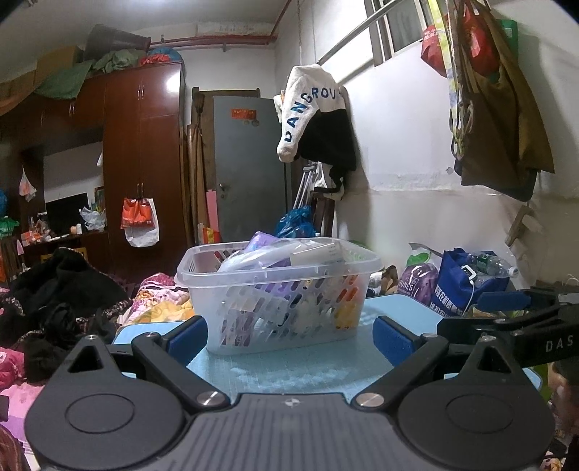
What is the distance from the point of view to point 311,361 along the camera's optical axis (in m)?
0.350

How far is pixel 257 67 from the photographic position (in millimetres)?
2600

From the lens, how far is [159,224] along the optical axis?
225.7 cm

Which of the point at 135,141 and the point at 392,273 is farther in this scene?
the point at 135,141

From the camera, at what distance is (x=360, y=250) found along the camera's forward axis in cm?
43.5

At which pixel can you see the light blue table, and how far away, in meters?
(307, 366), 0.341 meters

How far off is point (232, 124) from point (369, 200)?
1.823 m

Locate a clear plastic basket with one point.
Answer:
(279,304)

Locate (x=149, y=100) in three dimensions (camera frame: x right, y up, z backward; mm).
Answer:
(-1301, 1458, -1940)

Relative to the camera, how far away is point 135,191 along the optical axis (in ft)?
6.967

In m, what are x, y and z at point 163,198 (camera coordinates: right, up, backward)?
(-1.151, 0.544, -2.222)

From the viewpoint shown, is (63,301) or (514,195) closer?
(514,195)

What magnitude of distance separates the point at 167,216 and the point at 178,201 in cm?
17.7

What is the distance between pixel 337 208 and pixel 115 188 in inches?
77.01

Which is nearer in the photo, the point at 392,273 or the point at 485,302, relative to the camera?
the point at 485,302

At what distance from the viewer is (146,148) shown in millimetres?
2058

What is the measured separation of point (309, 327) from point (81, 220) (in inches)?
109.35

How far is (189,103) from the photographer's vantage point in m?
2.482

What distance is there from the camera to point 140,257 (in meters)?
2.255
